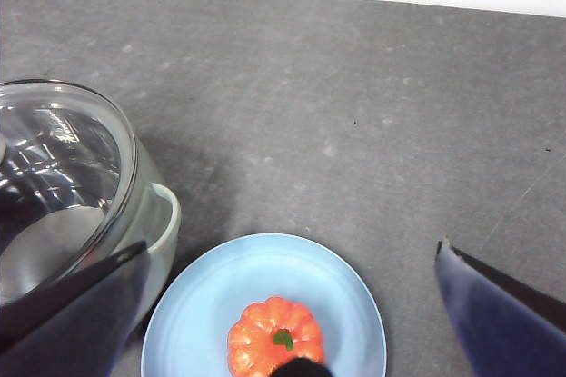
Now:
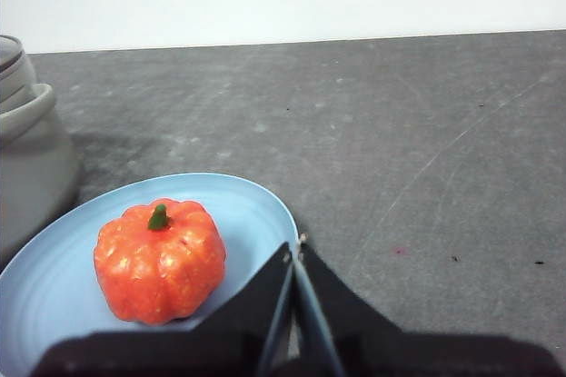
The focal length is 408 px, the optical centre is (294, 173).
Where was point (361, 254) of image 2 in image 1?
[430, 339]
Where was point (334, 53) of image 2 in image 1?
[400, 27]
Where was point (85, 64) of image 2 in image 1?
[127, 3]
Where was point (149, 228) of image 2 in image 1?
[274, 343]
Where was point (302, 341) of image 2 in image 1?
on the gripper
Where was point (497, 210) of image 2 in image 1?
hidden
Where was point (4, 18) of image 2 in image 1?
out of view
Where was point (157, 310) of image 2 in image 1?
out of view
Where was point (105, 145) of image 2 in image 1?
[182, 156]
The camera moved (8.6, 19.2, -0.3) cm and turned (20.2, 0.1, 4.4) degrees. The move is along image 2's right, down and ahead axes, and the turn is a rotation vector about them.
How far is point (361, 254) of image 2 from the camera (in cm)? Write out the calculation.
Match in image 1: (430, 339)
Lens distortion: small
Without the rotation = (430, 339) rotated by (-20.2, -0.1, -4.4) degrees = (484, 529)
Parallax in y = 529 - 254 = 275 px
Pixels from centre = 529 - 173 = 356 px
Depth = (focal length * move down - pixels from centre * move ahead) / parallax = (408 * 19.2 - 356 * (-0.3)) / 275 = (7833.6 - (-106.8)) / 275 = 7940.4 / 275 = 28.9 cm
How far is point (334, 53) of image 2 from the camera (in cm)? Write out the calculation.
Match in image 1: (400, 27)
Lens distortion: small
Without the rotation = (400, 27) rotated by (-20.2, -0.1, -4.4) degrees = (387, 169)
Parallax in y = 169 - 53 = 116 px
Pixels from centre = 169 - 173 = -4 px
Depth = (focal length * move down - pixels from centre * move ahead) / parallax = (408 * 19.2 - (-4) * (-0.3)) / 116 = (7833.6 - 1.2) / 116 = 7832.4 / 116 = 67.5 cm
